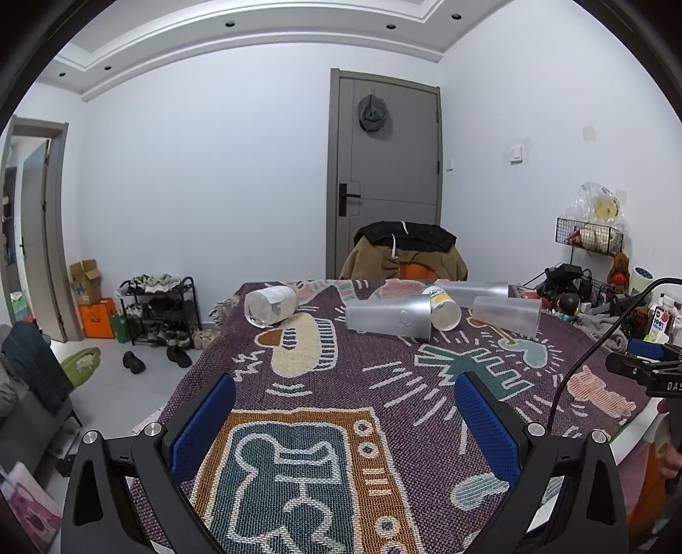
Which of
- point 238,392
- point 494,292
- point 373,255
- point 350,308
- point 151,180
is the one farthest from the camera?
point 151,180

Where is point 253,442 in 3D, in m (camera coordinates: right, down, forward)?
(-0.091, 0.148, 0.225)

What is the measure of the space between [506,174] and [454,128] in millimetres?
687

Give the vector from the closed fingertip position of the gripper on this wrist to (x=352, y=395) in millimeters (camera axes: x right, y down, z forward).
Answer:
(12, 89, 181)

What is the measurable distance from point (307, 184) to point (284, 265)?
603 mm

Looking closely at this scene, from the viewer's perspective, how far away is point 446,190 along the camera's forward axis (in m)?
1.772

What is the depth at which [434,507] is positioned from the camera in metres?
0.158

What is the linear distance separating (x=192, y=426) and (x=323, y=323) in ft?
1.450

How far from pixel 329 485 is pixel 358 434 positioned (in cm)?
7.0

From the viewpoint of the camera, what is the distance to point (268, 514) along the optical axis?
0.151 m

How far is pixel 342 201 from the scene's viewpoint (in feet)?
5.801

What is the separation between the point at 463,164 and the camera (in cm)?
149.8

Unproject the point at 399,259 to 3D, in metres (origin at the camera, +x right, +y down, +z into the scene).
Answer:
(0.270, -0.176, 1.246)

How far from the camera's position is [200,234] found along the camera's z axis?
167.5 centimetres

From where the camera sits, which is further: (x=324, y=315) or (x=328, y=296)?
(x=328, y=296)

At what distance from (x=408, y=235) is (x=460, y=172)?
0.809 m

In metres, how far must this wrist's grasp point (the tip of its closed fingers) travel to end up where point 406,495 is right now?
0.155

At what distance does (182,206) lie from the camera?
1579 mm

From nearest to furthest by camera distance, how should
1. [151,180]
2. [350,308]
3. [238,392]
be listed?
[238,392]
[350,308]
[151,180]

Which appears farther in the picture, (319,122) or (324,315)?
(319,122)

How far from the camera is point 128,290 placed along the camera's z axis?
1.448 meters

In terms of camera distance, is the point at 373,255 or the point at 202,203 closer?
the point at 373,255

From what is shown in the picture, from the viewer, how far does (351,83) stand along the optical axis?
1.461 metres

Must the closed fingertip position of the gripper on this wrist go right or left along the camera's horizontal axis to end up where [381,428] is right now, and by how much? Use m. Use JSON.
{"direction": "right", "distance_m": 0.041}

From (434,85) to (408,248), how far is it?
156.0 centimetres

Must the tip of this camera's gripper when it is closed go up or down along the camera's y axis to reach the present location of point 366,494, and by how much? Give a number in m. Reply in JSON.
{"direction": "down", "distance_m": 0.136}

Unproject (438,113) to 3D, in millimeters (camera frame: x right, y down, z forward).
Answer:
(757, -1456, 1621)
